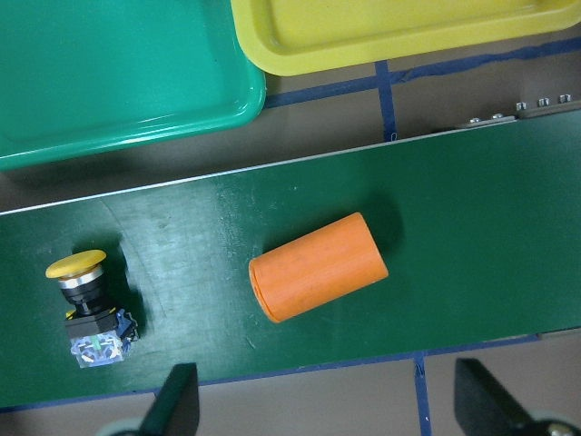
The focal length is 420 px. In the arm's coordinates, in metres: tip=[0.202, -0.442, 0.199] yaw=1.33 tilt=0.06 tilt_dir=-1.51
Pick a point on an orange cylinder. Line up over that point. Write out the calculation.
Orange cylinder: pixel (328, 263)
Spot straight below the gripper: (320, 287)
Offset right in the image ≈ 0.005 m
Offset up in the image ≈ 0.015 m
Image right, in the arm's axes = (cos(yaw), sin(yaw)) = (cos(1.33), sin(1.33)) = (0.238, 0.971)
Image up, in the arm's axes = (-sin(yaw), cos(yaw)) = (-0.971, 0.238)
Move = offset right × image right + offset up × image up = 0.005 × (0.238, 0.971) + 0.015 × (-0.971, 0.238) = (-0.013, 0.008) m
New position = tip + move = (0.202, -0.442) + (-0.013, 0.008) = (0.189, -0.434) m
Length of the move = √((-0.013)² + 0.008²) = 0.015 m
Lined up already (within 0.02 m)? 0.015 < 0.02, so yes
